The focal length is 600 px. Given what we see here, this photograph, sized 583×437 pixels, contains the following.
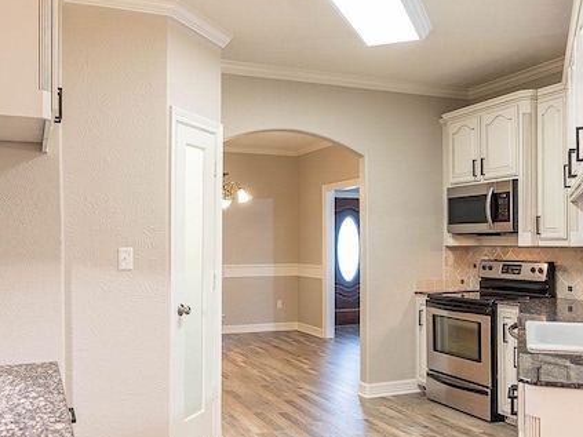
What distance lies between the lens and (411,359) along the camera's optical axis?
16.5ft

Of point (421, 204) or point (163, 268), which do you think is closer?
point (163, 268)

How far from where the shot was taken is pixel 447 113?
5.08m

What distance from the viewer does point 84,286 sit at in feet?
10.2

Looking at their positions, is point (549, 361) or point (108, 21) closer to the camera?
point (549, 361)

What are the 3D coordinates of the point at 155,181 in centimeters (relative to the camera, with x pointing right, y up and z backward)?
(-76, 21, -329)

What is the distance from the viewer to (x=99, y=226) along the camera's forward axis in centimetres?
317

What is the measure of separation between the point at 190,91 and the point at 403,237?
233cm

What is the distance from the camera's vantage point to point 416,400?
478 centimetres

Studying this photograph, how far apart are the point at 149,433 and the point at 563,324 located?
87.7 inches

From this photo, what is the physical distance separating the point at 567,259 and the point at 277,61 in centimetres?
251

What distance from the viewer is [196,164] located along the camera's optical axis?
3612 mm

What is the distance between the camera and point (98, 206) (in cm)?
317

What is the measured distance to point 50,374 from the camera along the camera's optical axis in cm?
202

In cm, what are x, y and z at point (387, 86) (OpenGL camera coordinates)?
(79, 109, -496)

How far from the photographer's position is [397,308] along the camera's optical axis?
501 centimetres

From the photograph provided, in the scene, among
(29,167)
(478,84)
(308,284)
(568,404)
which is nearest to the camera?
(568,404)

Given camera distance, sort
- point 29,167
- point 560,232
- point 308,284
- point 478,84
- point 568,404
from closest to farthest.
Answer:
point 568,404 < point 29,167 < point 560,232 < point 478,84 < point 308,284

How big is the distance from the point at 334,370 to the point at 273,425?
1.95 metres

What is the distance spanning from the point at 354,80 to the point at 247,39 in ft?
4.02

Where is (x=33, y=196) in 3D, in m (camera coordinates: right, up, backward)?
(-1.29, 0.11, -2.95)

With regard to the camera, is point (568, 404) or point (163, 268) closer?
point (568, 404)

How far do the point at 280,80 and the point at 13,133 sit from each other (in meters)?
2.41
